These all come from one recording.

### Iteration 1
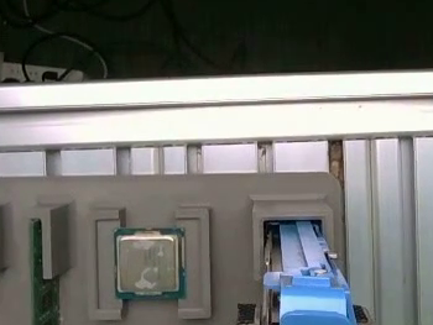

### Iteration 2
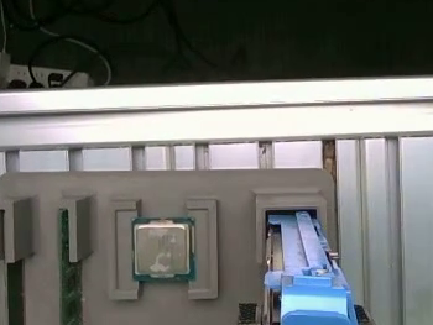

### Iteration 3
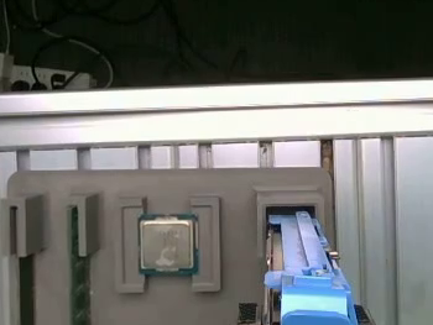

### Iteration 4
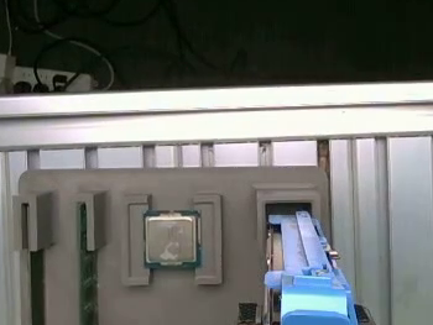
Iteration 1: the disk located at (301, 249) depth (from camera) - 18.9 centimetres
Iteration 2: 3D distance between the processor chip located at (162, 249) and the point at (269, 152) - 8.6 centimetres
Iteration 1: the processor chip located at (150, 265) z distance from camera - 26.4 centimetres
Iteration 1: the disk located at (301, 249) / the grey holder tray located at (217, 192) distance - 9.0 centimetres
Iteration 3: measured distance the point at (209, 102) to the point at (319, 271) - 18.3 centimetres
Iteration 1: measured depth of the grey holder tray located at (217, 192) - 27.1 centimetres
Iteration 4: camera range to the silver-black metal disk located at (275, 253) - 19.8 centimetres
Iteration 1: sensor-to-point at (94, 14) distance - 112.6 centimetres
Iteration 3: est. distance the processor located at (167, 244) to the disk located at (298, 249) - 13.3 centimetres
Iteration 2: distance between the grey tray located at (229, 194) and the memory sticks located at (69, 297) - 10.9 centimetres
